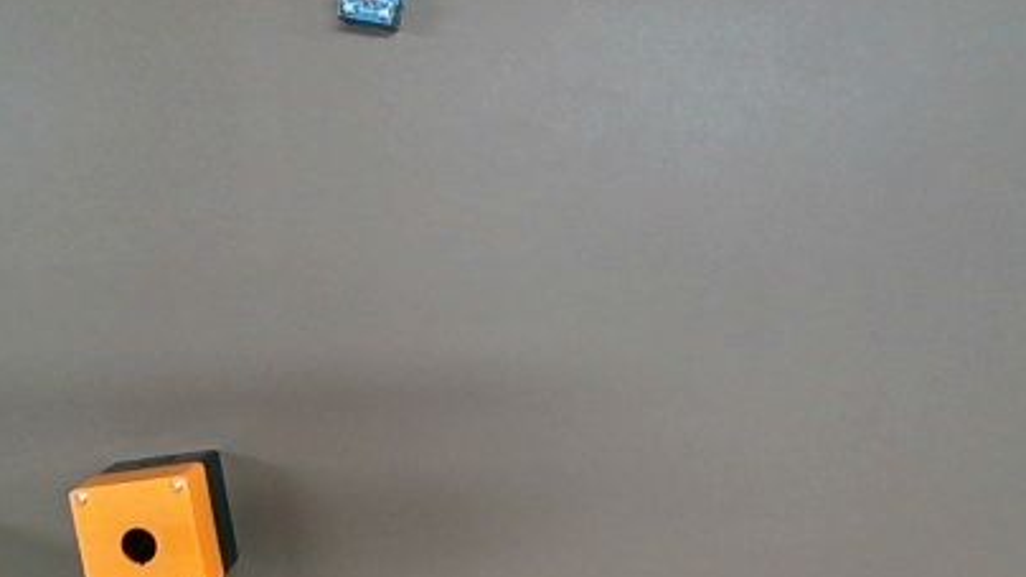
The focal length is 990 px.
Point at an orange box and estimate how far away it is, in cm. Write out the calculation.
Location: (151, 519)
Endpoints: (80, 547), (230, 519)
Span in pixels = sqrt((230 - 80)^2 + (547 - 519)^2) = 153 px
True span: about 8.8 cm
Distance from the camera = focal length * true span / span in pixels = 990 * 8.8 / 153 = 56.9 cm
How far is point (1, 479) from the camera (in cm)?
64.5
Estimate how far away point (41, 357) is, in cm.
63.6
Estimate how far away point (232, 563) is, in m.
0.64
